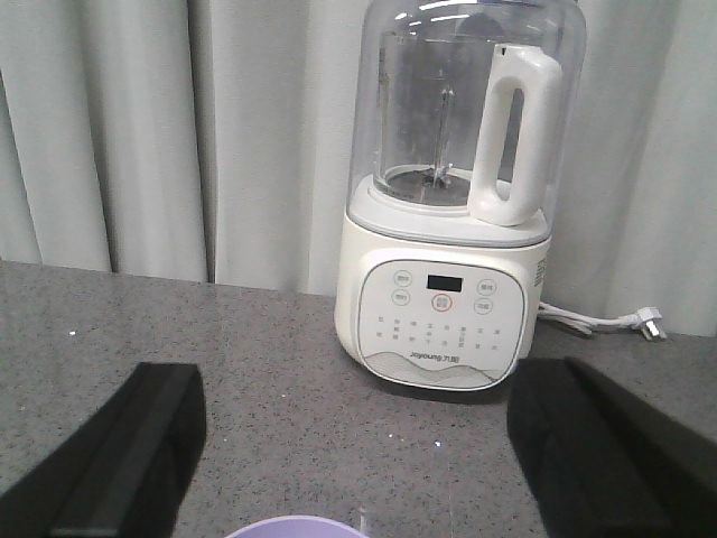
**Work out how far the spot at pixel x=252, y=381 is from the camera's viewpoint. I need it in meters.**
Maybe 0.556 m.

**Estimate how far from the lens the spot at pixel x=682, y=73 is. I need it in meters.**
0.597 m, roughly.

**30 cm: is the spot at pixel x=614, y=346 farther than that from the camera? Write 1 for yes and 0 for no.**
1

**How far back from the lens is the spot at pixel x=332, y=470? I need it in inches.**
Its depth is about 18.1 in.

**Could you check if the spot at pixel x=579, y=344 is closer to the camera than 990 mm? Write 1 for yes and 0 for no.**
1

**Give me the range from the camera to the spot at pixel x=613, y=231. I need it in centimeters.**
Depth: 66.1 cm.

